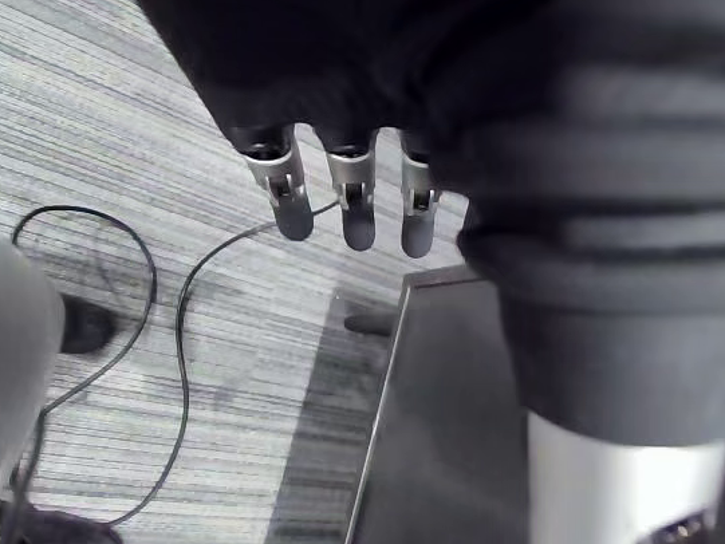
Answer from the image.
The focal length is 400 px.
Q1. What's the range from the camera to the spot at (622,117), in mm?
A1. approx. 42 millimeters

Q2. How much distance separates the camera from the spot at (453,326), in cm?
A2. approx. 34.6 centimeters

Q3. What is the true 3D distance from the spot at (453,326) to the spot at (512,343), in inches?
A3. approx. 11.7 inches

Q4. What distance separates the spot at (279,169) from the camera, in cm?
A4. approx. 13.0 centimeters

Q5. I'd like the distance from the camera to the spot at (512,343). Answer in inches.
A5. approx. 2.3 inches

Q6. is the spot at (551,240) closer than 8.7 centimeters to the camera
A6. yes

